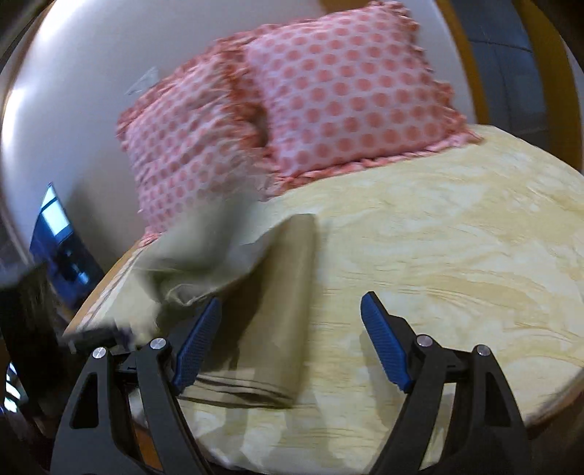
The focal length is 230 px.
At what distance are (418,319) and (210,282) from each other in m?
0.144

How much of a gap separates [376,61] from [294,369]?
0.479m

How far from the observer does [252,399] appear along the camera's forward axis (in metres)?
0.122

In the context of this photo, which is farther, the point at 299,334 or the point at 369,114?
the point at 369,114

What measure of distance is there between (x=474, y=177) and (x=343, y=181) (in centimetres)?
22.0

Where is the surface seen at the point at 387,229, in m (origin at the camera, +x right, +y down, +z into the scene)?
(0.100, -0.010, 0.221)

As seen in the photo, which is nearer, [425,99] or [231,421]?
[231,421]

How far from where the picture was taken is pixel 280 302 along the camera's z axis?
163 millimetres

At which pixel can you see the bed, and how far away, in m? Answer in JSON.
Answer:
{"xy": [456, 256], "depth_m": 0.151}

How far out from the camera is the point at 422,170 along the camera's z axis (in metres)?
0.296

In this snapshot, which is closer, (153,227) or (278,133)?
(278,133)

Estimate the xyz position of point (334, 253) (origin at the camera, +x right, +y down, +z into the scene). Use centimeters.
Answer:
(4.3, 1.5, 22.6)

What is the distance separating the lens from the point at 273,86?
39.5 cm

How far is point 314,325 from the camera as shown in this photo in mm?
165

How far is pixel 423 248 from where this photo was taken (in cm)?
17.5

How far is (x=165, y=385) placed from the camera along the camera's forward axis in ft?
0.160

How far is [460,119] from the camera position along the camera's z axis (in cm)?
34.2

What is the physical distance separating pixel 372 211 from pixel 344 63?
0.994 feet
